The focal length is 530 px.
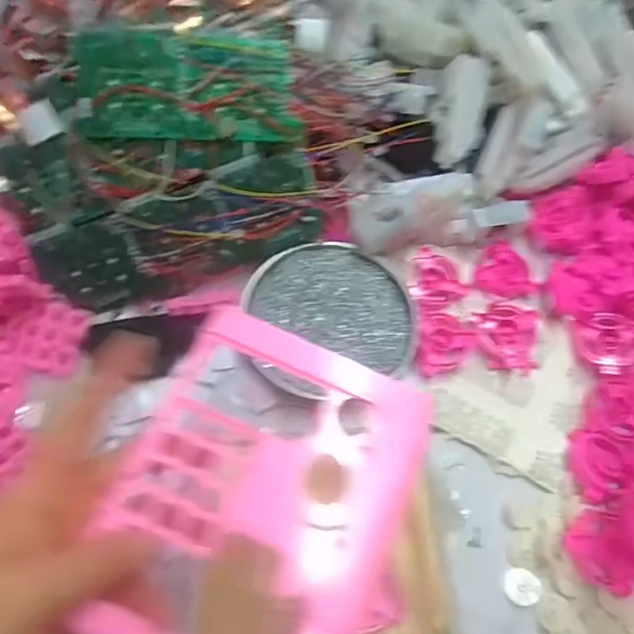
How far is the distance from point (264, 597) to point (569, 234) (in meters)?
0.389

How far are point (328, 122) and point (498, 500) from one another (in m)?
0.310

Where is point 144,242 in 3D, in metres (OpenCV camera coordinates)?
(-0.133, -0.058, 0.409)

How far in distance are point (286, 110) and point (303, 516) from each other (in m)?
0.285

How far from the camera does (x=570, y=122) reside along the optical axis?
0.470 meters

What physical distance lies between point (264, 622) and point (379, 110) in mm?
367

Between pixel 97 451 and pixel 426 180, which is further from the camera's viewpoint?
pixel 426 180

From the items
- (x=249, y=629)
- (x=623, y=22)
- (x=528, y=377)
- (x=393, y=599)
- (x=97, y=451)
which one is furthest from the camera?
(x=623, y=22)

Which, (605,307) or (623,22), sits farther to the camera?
(623,22)

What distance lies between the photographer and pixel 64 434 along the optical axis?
9.73 inches

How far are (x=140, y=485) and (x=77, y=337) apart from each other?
194 mm

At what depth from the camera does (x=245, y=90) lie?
379 millimetres

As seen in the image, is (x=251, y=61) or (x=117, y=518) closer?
(x=117, y=518)

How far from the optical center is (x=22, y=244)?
1.266 feet

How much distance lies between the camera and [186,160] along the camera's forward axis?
0.385m

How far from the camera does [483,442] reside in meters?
0.404

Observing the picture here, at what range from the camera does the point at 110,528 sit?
0.777ft

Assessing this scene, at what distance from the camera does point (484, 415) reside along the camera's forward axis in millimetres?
412

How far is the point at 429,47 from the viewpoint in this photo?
457 mm

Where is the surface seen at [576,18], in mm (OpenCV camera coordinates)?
(239, -275, 492)

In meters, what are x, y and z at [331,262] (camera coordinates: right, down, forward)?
(0.012, -0.046, 0.450)

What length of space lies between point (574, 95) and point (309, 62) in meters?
0.253

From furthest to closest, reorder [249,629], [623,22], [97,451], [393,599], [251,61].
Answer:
[623,22], [251,61], [393,599], [97,451], [249,629]
